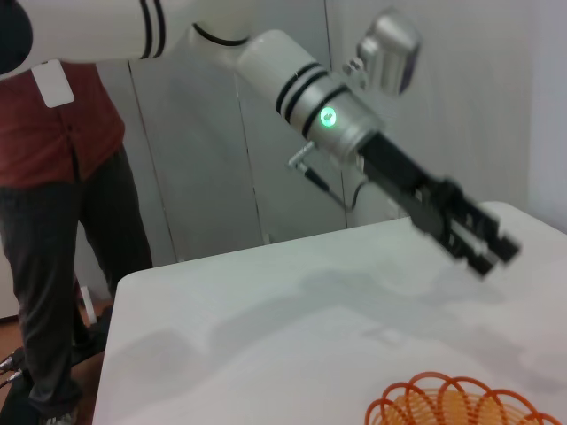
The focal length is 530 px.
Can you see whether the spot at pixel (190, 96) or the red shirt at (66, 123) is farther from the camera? The spot at pixel (190, 96)
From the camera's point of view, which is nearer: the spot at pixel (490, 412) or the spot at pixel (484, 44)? The spot at pixel (490, 412)
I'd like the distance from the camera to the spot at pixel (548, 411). 0.452 metres
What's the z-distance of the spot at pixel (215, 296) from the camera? 0.681 metres
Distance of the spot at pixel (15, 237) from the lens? 1.181 metres
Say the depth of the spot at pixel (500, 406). 0.389 metres
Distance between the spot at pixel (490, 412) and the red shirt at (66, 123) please 1.007 metres
